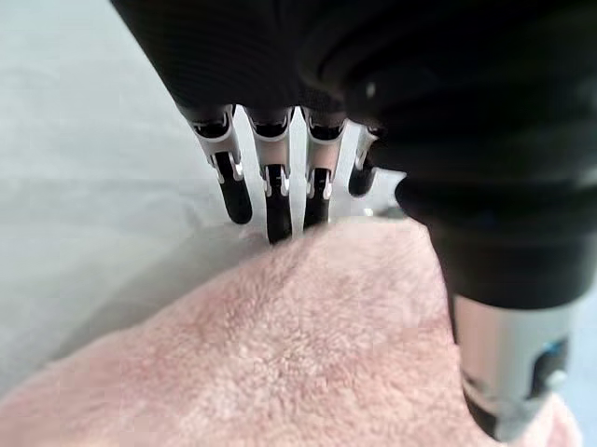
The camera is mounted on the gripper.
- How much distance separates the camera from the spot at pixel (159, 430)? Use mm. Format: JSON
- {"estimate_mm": 133}
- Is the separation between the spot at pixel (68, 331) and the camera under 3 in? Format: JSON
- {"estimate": false}
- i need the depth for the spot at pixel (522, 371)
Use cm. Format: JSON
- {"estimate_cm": 6.8}
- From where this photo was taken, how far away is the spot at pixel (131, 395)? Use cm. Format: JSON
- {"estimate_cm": 13.6}
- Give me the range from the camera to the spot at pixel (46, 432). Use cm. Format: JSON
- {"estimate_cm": 12.8}
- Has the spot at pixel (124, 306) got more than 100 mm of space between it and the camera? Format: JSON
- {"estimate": true}
